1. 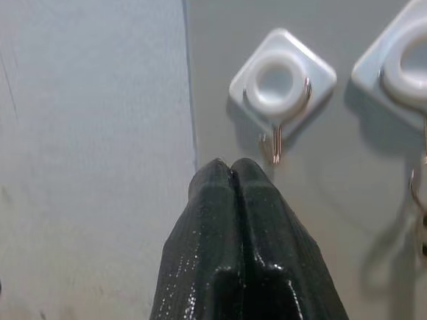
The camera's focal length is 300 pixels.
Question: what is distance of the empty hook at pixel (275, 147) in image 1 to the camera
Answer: 15.0 centimeters.

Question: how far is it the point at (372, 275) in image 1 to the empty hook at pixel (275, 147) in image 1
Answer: 7.2 centimeters.

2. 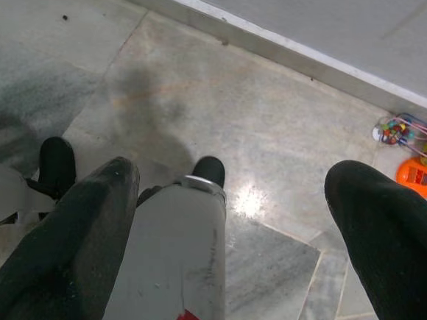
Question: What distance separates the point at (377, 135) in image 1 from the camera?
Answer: 12.7 centimeters.

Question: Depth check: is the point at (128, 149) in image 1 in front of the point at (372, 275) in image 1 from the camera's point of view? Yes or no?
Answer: No.

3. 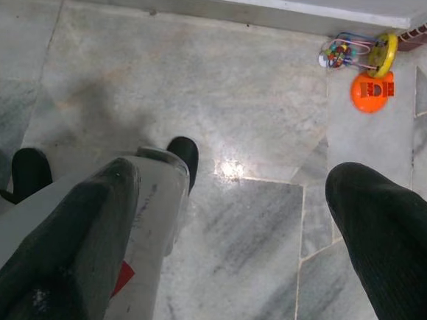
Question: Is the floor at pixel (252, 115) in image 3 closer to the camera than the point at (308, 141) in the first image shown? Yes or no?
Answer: No.

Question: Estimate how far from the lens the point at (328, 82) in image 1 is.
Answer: 13.1 centimeters.

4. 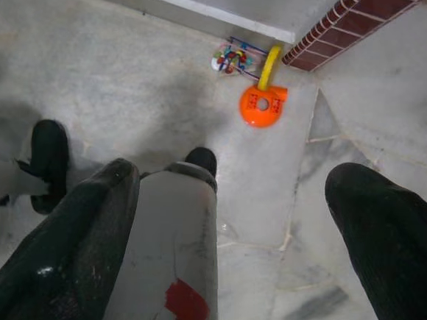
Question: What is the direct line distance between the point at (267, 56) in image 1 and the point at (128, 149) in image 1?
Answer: 12.0 centimeters.

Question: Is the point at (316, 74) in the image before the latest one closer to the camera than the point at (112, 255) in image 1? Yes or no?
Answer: No.

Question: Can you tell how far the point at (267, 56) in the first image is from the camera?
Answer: 13.7 centimeters.

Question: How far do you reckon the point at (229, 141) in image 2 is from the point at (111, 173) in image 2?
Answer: 55.2 centimeters.

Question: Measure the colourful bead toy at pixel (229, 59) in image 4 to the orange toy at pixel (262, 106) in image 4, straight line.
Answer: 11.5 centimeters.

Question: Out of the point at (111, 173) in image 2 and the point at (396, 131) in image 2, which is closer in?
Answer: The point at (111, 173) in image 2.

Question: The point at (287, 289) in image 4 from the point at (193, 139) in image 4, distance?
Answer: 39.0 centimeters.

